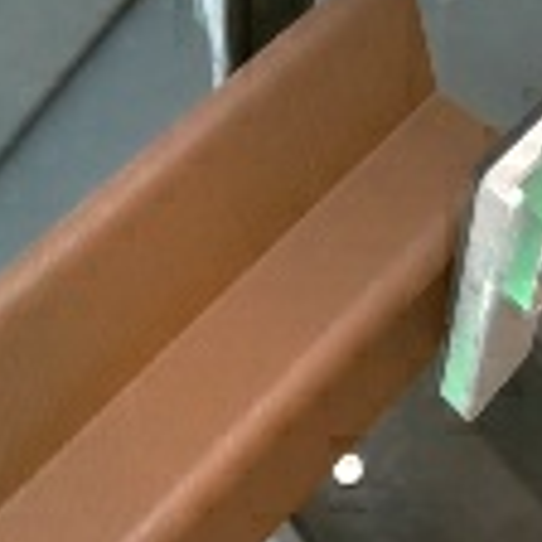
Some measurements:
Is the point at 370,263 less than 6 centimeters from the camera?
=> no
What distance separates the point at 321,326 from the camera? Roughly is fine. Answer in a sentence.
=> The camera sees the point at 321,326 at a depth of 13 centimeters.
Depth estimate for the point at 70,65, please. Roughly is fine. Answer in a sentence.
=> From the viewpoint of this photo, the point at 70,65 is 42 centimeters away.
